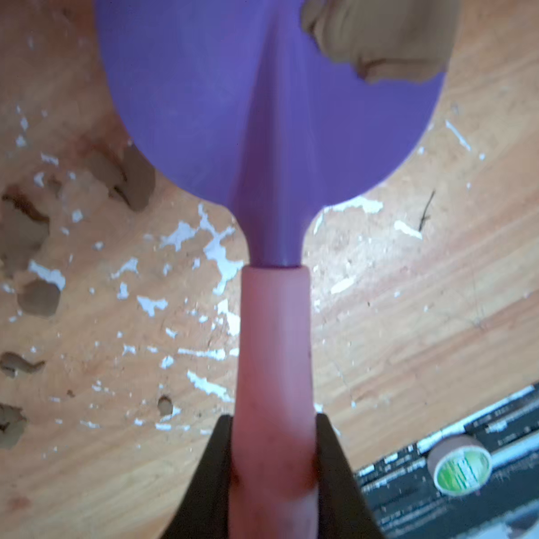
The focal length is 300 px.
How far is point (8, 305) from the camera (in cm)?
16.9
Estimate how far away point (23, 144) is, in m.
0.14
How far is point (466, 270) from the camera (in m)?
0.18
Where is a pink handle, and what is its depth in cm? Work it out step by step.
Position in the image: (274, 444)
Opposite edges: (236, 402), (313, 402)
Span in pixels = 313 − 236 = 77 px
Physical span ≈ 1.8 cm
Depth = focal length × physical span / span in pixels = 300 × 1.8 / 77 = 7.0 cm
